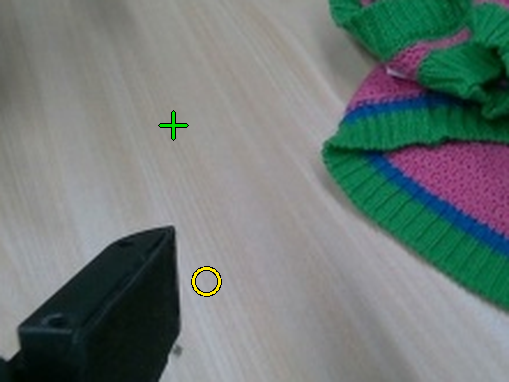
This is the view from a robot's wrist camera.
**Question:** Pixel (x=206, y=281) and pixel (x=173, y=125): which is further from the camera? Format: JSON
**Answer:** {"value": "pixel (x=173, y=125)"}

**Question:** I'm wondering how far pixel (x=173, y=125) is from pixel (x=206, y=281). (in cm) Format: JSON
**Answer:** {"value_cm": 7.9}

